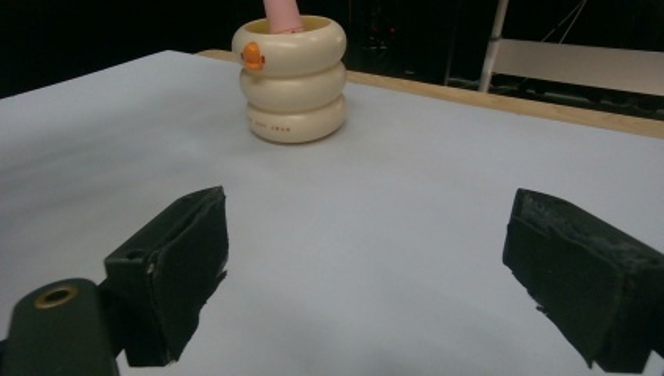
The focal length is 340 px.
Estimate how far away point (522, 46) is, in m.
1.441
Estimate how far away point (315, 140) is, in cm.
33.4
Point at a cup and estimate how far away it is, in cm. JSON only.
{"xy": [290, 77], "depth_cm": 28.7}
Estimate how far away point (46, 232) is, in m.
0.243
